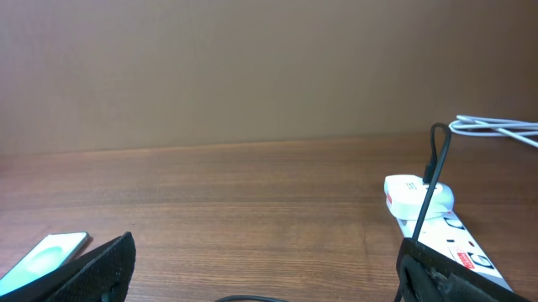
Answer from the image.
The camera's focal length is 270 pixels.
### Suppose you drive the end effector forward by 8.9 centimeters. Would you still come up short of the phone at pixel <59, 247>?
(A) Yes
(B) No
A

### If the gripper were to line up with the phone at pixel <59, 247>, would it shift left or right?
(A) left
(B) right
A

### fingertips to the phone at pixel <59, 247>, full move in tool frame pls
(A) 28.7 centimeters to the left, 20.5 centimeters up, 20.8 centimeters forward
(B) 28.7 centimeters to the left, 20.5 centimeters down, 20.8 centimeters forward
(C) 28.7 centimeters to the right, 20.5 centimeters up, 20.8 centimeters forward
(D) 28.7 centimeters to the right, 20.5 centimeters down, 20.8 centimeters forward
B

